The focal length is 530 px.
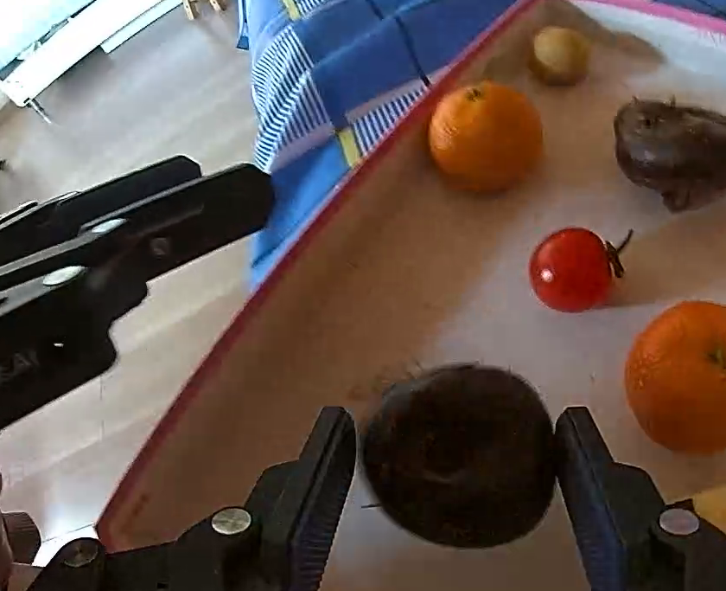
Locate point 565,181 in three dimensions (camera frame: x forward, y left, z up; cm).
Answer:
(18.3, -7.4, 4.2)

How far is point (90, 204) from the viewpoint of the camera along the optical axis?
153 mm

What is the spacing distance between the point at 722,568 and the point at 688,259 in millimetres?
120

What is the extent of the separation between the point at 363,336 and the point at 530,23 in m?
0.156

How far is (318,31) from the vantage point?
11.64 inches

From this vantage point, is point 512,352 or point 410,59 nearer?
point 512,352

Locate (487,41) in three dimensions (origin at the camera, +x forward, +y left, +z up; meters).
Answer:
(0.200, -0.049, 0.107)

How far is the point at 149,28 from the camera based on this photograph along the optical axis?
79.36 inches

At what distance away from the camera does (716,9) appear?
0.652 feet

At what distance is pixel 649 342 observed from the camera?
11.8cm

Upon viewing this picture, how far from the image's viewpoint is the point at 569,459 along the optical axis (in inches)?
3.79

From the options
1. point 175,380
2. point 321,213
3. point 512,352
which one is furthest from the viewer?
point 175,380

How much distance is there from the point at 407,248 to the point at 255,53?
0.273m

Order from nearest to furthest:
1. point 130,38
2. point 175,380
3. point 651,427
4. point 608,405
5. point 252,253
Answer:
point 651,427
point 608,405
point 252,253
point 175,380
point 130,38

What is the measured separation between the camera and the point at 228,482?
7.17 inches

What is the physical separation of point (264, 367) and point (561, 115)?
6.04 inches

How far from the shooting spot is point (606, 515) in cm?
7.5

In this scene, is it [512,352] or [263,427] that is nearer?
[512,352]

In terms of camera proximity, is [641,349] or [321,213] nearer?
[641,349]

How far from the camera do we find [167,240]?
0.119 m

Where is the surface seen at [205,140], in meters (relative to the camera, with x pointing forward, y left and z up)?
(1.363, 0.440, 0.411)

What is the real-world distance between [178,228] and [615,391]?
127 millimetres

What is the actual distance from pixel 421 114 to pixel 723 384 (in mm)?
144
